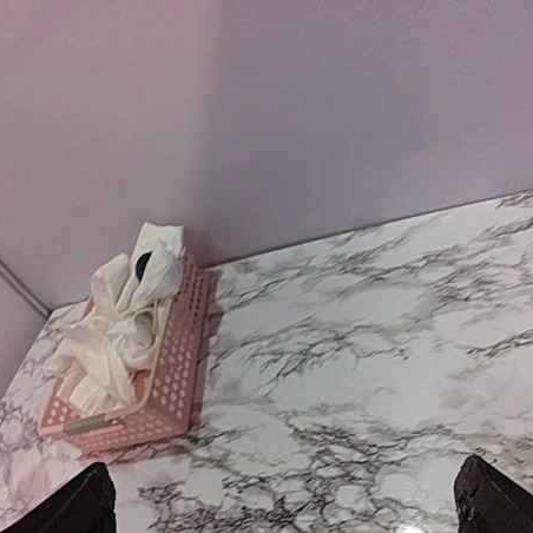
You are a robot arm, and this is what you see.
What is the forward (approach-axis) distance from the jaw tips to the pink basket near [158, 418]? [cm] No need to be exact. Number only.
25
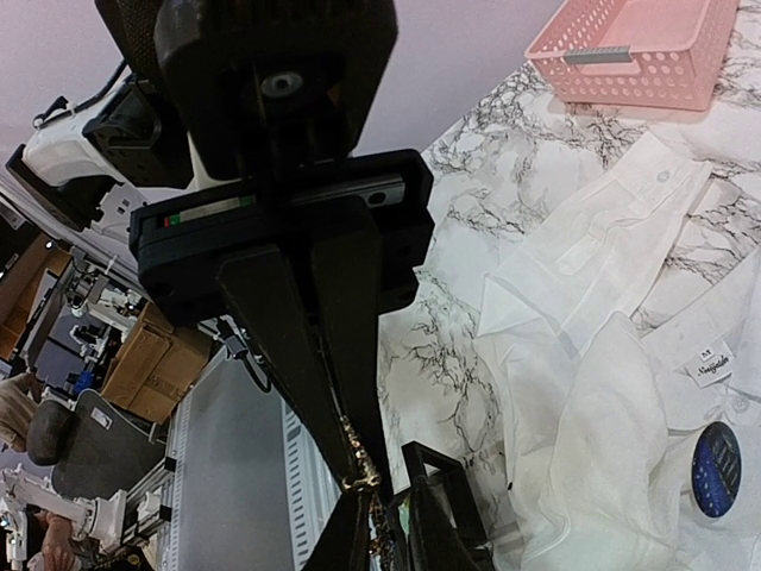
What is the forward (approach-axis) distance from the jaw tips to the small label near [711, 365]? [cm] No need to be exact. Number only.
9
